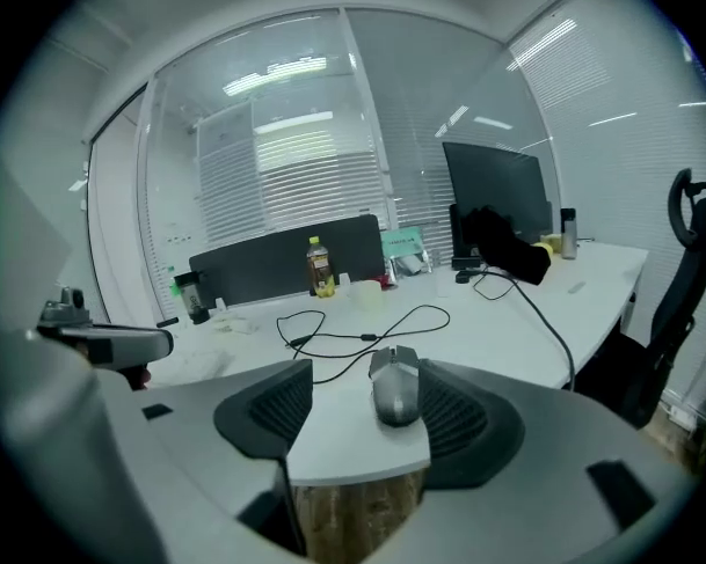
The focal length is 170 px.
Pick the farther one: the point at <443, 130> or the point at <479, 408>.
the point at <443, 130>
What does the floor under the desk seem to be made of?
The floor looks like it is made of wood or wood-effect boards.
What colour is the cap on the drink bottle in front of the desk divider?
Yellow-green
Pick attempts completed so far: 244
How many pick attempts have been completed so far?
244 pick attempts
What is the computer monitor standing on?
The white desk
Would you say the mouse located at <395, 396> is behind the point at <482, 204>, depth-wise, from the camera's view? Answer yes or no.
no
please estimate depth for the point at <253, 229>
655 mm
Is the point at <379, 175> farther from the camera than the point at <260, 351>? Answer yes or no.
yes
